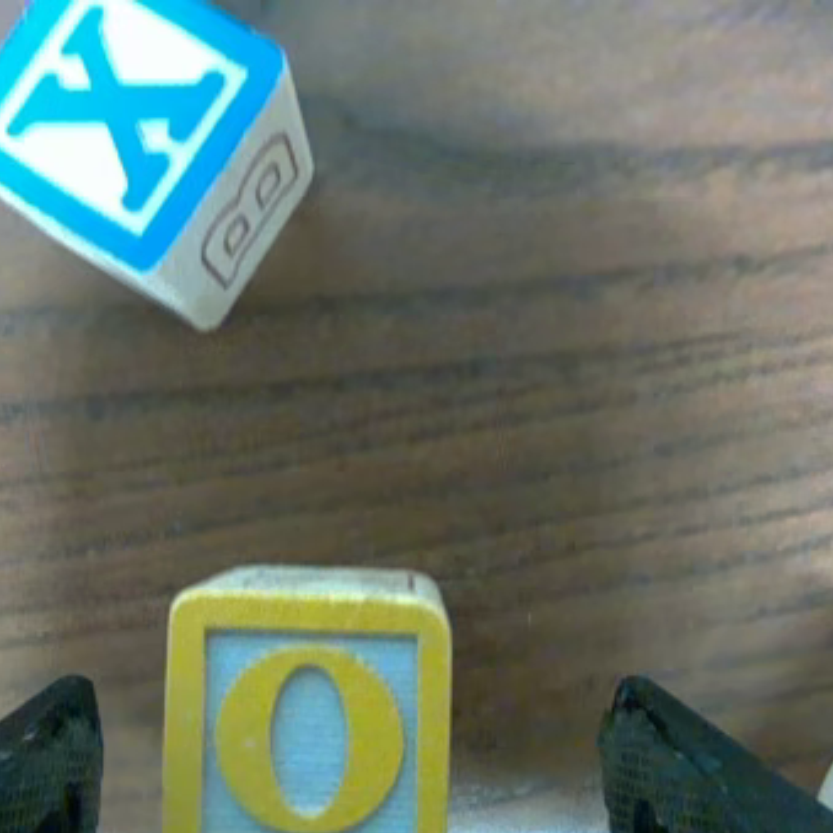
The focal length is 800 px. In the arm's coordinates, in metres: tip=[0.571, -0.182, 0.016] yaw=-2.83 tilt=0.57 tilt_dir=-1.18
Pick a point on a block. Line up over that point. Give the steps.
Block: pixel (308, 647)
Where the gripper would land: (338, 725)
Offset right in the picture ≈ -0.002 m
Offset up in the picture ≈ 0.011 m
Picture right, in the arm's axes = (cos(yaw), sin(yaw)) = (cos(-2.83), sin(-2.83)) = (-0.952, -0.307)
Picture up, in the arm's axes = (-sin(yaw), cos(yaw)) = (0.307, -0.952)
Move = offset right · picture right + offset up · picture up = -0.002 · (-0.952, -0.307) + 0.011 · (0.307, -0.952) = (0.005, -0.010) m
Goal = tip + move = (0.571, -0.182) + (0.005, -0.010) = (0.576, -0.192) m
Length of the move = √(0.005² + (-0.010)²) = 0.011 m
Lined up before the move (within 0.02 m)? 0.011 < 0.02, so yes
